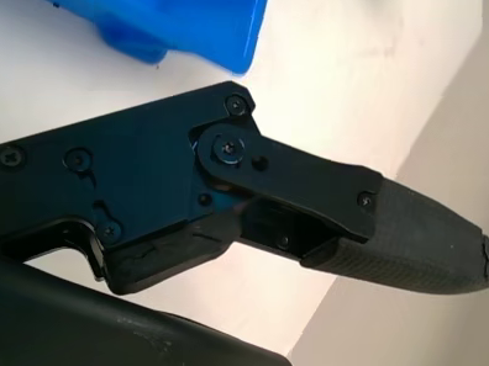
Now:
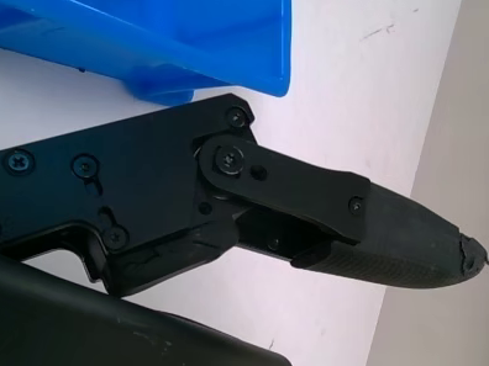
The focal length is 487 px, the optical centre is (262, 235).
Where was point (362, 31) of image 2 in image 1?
[337, 62]
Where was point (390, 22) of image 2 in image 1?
[370, 61]
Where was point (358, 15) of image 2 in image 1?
[337, 46]
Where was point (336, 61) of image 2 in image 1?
[301, 82]
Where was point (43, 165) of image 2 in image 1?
on the gripper
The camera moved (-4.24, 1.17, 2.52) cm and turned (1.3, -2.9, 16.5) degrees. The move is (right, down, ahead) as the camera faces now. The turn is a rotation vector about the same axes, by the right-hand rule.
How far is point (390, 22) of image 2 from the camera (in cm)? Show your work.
Match in image 1: (370, 61)
Lens distortion: small
With the camera's turn undone = (370, 61) rotated by (-1.3, 2.9, -16.5) degrees = (342, 45)
Parallax in x = 342 - 390 = -48 px
Pixels from centre = 342 - 262 = 80 px
Depth = (focal length * move right - pixels from centre * move ahead) / parallax = (487 * (-4.24) - 80 * 2.52) / (-48) = (-2064.88 - 201.6) / (-48) = -2266.48 / (-48) = 47.2 cm
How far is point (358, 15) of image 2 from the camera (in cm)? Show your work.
Match in image 1: (337, 46)
Lens distortion: small
With the camera's turn undone = (337, 46) rotated by (-1.3, 2.9, -16.5) degrees = (306, 40)
Parallax in x = 306 - 358 = -52 px
Pixels from centre = 306 - 262 = 44 px
Depth = (focal length * move right - pixels from centre * move ahead) / parallax = (487 * (-4.24) - 44 * 2.52) / (-52) = (-2064.88 - 110.88) / (-52) = -2175.76 / (-52) = 41.8 cm
